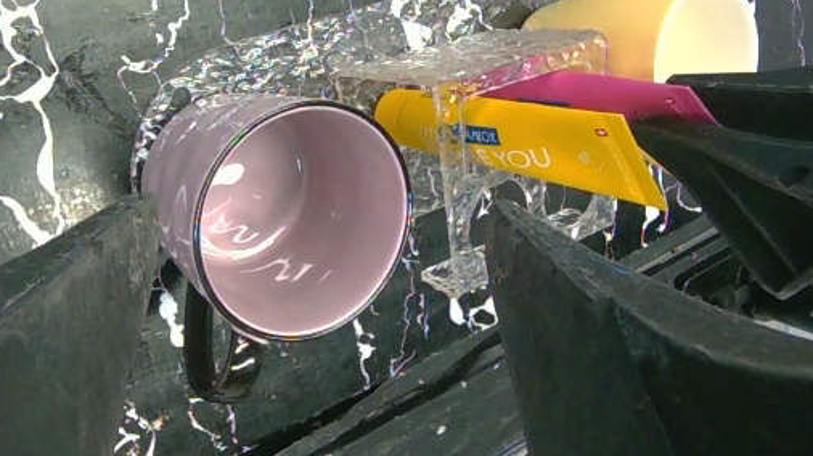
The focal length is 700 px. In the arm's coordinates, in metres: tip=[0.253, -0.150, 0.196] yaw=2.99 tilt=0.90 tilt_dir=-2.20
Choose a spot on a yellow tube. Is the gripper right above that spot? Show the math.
Yellow tube: pixel (566, 146)
Going straight down, the gripper lands at: (119, 133)
Offset right in the image ≈ 0.133 m
Offset up in the image ≈ 0.000 m
Image right, in the arm's axes = (cos(yaw), sin(yaw)) = (cos(2.99), sin(2.99)) = (-0.989, 0.151)
Image up, in the arm's axes = (-sin(yaw), cos(yaw)) = (-0.151, -0.989)
Move = offset right × image right + offset up × image up = 0.133 × (-0.989, 0.151) + 0.000 × (-0.151, -0.989) = (-0.132, 0.020) m
Goal = tip + move = (0.253, -0.150) + (-0.132, 0.020) = (0.121, -0.130) m
Length of the move = √((-0.132)² + 0.020²) = 0.134 m
Lined up (within 0.02 m)? 0.134 ≥ 0.02, so no
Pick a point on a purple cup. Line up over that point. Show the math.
Purple cup: pixel (273, 179)
Going straight down, the gripper lands at: (119, 133)
Offset right in the image ≈ 0.066 m
Offset up in the image ≈ -0.023 m
Image right, in the arm's axes = (cos(yaw), sin(yaw)) = (cos(2.99), sin(2.99)) = (-0.989, 0.151)
Image up, in the arm's axes = (-sin(yaw), cos(yaw)) = (-0.151, -0.989)
Move = offset right × image right + offset up × image up = 0.066 × (-0.989, 0.151) + (-0.023) × (-0.151, -0.989) = (-0.062, 0.033) m
Goal = tip + move = (0.253, -0.150) + (-0.062, 0.033) = (0.191, -0.117) m
Length of the move = √((-0.062)² + 0.033²) = 0.070 m
Already lined up (within 0.02 m)? 0.070 ≥ 0.02, so no
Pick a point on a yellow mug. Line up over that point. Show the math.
Yellow mug: pixel (675, 26)
Going straight down, the gripper lands at: (119, 133)
Offset right in the image ≈ 0.223 m
Offset up in the image ≈ 0.047 m
Image right, in the arm's axes = (cos(yaw), sin(yaw)) = (cos(2.99), sin(2.99)) = (-0.989, 0.151)
Image up, in the arm's axes = (-sin(yaw), cos(yaw)) = (-0.151, -0.989)
Move = offset right × image right + offset up × image up = 0.223 × (-0.989, 0.151) + 0.047 × (-0.151, -0.989) = (-0.228, -0.013) m
Goal = tip + move = (0.253, -0.150) + (-0.228, -0.013) = (0.025, -0.163) m
Length of the move = √((-0.228)² + (-0.013)²) = 0.228 m
Already lined up (within 0.02 m)? 0.228 ≥ 0.02, so no
